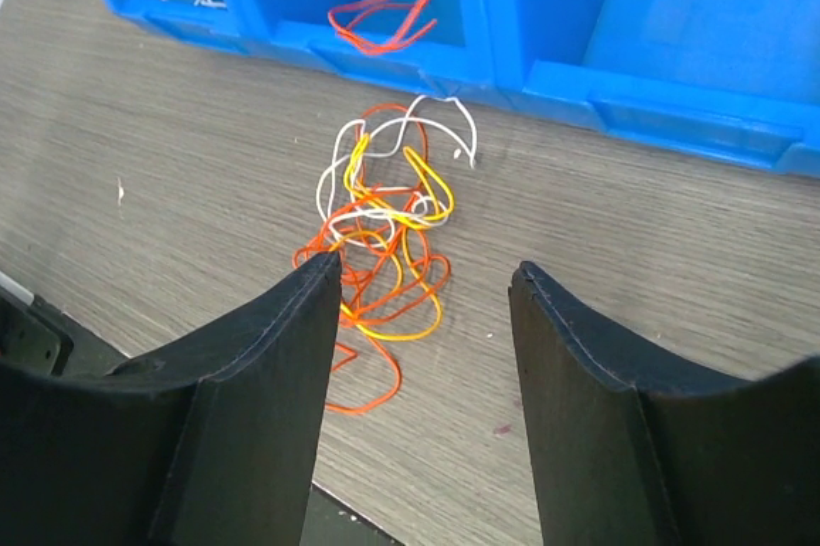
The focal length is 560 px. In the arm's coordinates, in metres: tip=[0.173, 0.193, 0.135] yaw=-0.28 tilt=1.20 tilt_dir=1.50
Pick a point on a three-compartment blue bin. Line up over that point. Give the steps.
Three-compartment blue bin: at (684, 7)
Going straight down, the gripper lands at: (551, 310)
Offset right in the picture: about 0.072 m
Offset up in the picture: about 0.138 m
Picture right, in the arm's axes = (cos(yaw), sin(yaw)) = (cos(-0.28), sin(-0.28)) = (0.961, -0.276)
Picture up, in the arm's axes = (-sin(yaw), cos(yaw)) = (0.276, 0.961)
Move = offset right * picture right + offset up * picture up = 0.072 * (0.961, -0.276) + 0.138 * (0.276, 0.961) = (0.107, 0.113) m
Goal = tip + move = (0.173, 0.193) + (0.107, 0.113) = (0.280, 0.306) m
Distance to move = sqrt(0.107^2 + 0.113^2) = 0.156 m
Lined up before the move (within 0.02 m)? 0.156 >= 0.02, so no
